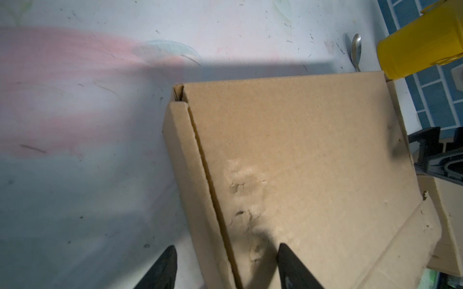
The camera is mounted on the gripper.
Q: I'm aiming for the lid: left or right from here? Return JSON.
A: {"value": "right"}
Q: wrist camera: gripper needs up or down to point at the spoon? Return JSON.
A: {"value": "up"}
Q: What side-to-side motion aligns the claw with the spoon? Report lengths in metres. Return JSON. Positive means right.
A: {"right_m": 0.234}
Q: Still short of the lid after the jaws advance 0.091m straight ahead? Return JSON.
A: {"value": false}
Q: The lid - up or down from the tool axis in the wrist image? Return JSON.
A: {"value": "up"}
